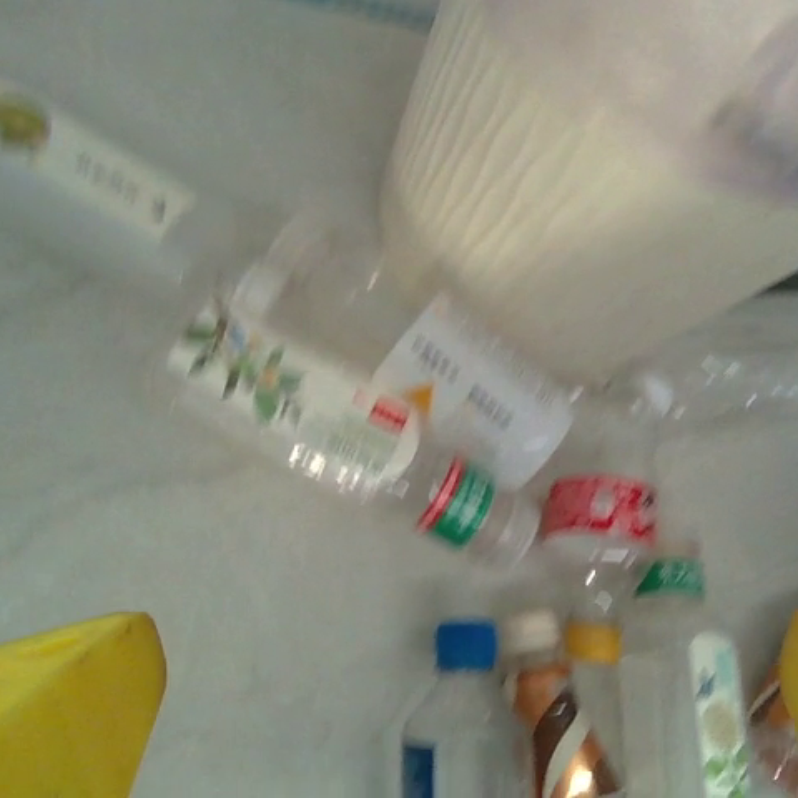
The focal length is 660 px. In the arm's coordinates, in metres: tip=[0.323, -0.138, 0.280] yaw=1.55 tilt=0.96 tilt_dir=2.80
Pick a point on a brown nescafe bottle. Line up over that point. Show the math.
Brown nescafe bottle: pixel (572, 768)
Spot straight below the gripper: (248, 690)
Error right in the picture: about 0.145 m
Error up in the picture: about -0.035 m
Picture right, in the arm's axes = (cos(yaw), sin(yaw)) = (cos(1.55), sin(1.55)) = (0.021, 1.000)
Picture up, in the arm's axes = (-sin(yaw), cos(yaw)) = (-1.000, 0.021)
Move = error right * picture right + error up * picture up = 0.145 * (0.021, 1.000) + (-0.035) * (-1.000, 0.021) = (0.038, 0.144) m
Goal = tip + move = (0.323, -0.138) + (0.038, 0.144) = (0.361, 0.006) m
Length of the move = sqrt(0.038^2 + 0.144^2) = 0.149 m
Lined up already (within 0.02 m)? 0.149 >= 0.02, so no
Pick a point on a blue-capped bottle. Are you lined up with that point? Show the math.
Blue-capped bottle: pixel (463, 738)
Spot straight below the gripper: (248, 690)
Error right in the picture: about 0.089 m
Error up in the picture: about -0.021 m
Picture right, in the arm's axes = (cos(yaw), sin(yaw)) = (cos(1.55), sin(1.55)) = (0.021, 1.000)
Picture up, in the arm's axes = (-sin(yaw), cos(yaw)) = (-1.000, 0.021)
Move = error right * picture right + error up * picture up = 0.089 * (0.021, 1.000) + (-0.021) * (-1.000, 0.021) = (0.023, 0.089) m
Goal = tip + move = (0.323, -0.138) + (0.023, 0.089) = (0.346, -0.049) m
Length of the move = sqrt(0.023^2 + 0.089^2) = 0.092 m
Lined up (within 0.02 m)? 0.092 >= 0.02, so no
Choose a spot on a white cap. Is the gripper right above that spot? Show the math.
White cap: pixel (532, 630)
Spot straight below the gripper: (248, 690)
Error right in the picture: about 0.135 m
Error up in the picture: about 0.028 m
Picture right, in the arm's axes = (cos(yaw), sin(yaw)) = (cos(1.55), sin(1.55)) = (0.021, 1.000)
Picture up, in the arm's axes = (-sin(yaw), cos(yaw)) = (-1.000, 0.021)
Move = error right * picture right + error up * picture up = 0.135 * (0.021, 1.000) + 0.028 * (-1.000, 0.021) = (-0.025, 0.136) m
Goal = tip + move = (0.323, -0.138) + (-0.025, 0.136) = (0.298, -0.002) m
Length of the move = sqrt((-0.025)^2 + 0.136^2) = 0.138 m
Lined up (within 0.02 m)? 0.138 >= 0.02, so no
